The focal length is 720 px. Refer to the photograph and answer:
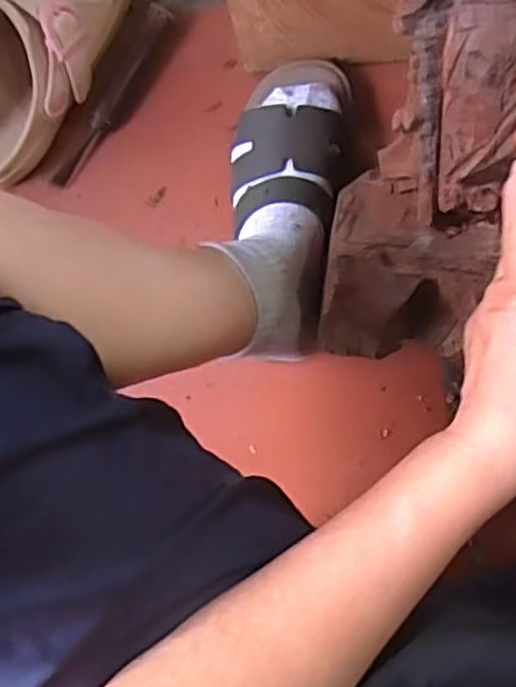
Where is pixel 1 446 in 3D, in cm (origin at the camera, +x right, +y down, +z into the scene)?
(-9.1, 3.7, 25.8)

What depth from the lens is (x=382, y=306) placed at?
459 mm

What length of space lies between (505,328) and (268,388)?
29.7 cm

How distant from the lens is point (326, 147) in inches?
21.00

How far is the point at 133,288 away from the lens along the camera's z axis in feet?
1.161

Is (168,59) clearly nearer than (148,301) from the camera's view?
No

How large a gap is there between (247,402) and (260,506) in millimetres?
232

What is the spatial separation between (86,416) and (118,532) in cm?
5.0

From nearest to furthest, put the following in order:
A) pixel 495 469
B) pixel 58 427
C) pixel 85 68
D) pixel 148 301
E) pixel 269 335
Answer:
pixel 58 427 < pixel 495 469 < pixel 148 301 < pixel 269 335 < pixel 85 68

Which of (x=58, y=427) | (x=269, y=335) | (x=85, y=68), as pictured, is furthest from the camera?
(x=85, y=68)

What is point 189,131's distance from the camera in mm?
604

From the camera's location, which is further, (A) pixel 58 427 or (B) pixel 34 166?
(B) pixel 34 166

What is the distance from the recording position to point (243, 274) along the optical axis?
0.453 m

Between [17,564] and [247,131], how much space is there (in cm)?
38.0

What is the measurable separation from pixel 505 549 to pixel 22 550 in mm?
460

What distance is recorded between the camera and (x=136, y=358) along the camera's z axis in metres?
0.366

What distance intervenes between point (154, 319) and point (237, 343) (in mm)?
89

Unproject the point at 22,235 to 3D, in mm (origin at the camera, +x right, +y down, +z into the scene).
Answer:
(-97, -45, 296)

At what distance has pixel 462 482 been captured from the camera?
12.23 inches

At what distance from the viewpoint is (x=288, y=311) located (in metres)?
0.492

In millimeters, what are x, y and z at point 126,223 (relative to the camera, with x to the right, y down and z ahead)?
(-112, -103, 615)

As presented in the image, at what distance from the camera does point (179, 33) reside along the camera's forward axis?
603 mm

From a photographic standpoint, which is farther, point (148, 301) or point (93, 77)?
point (93, 77)
